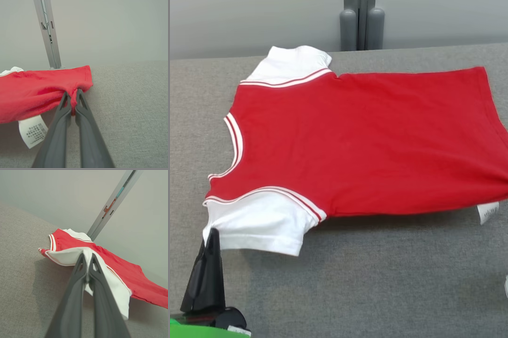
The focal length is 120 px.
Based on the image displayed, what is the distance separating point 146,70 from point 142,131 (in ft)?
0.750

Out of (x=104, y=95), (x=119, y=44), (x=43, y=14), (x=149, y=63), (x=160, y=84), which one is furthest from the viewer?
(x=119, y=44)

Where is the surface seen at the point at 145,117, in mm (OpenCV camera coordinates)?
(112, 61, 227)

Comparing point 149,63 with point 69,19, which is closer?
point 149,63

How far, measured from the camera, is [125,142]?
0.188 metres

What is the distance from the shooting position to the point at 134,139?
19.2 centimetres

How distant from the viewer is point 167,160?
169mm

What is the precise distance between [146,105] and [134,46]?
1.764ft

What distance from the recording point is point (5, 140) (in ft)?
0.614

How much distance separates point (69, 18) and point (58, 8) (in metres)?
0.071

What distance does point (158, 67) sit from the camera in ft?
1.307

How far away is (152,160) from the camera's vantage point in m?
0.169

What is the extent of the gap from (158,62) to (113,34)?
1.003 feet

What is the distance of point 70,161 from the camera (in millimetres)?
165

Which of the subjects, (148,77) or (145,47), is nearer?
(148,77)

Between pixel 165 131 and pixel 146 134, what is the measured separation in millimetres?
34

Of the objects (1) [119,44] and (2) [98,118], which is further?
(1) [119,44]

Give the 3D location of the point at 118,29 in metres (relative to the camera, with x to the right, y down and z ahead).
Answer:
(0.183, -0.289, 0.638)

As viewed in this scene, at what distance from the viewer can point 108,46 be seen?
2.243 ft

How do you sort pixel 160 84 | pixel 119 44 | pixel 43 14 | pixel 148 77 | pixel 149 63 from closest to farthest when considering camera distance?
pixel 160 84
pixel 148 77
pixel 149 63
pixel 43 14
pixel 119 44

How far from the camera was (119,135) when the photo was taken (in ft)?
0.647

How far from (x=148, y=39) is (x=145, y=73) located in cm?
41.9

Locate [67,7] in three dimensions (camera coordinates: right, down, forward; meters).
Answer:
(-0.081, -0.380, 0.557)
